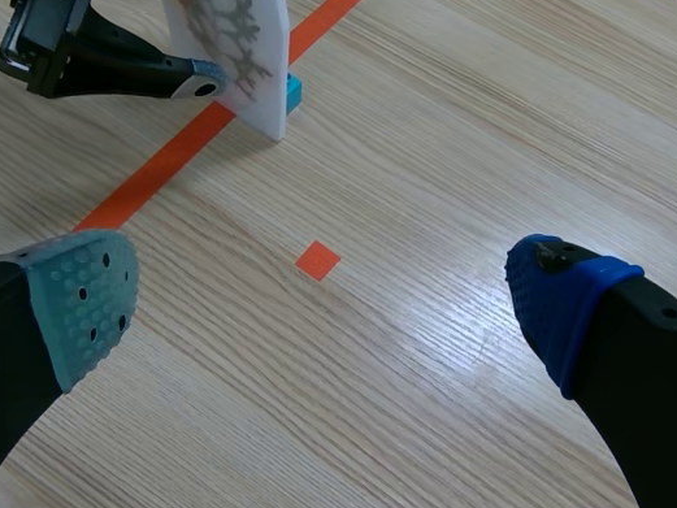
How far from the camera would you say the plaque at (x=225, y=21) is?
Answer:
0.279 m
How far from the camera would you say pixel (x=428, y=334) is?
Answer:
0.291 m
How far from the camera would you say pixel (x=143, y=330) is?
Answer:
0.283 m
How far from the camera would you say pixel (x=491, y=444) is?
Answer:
0.267 m
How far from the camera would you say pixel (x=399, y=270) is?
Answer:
0.306 m
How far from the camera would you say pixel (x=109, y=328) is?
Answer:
0.107 m
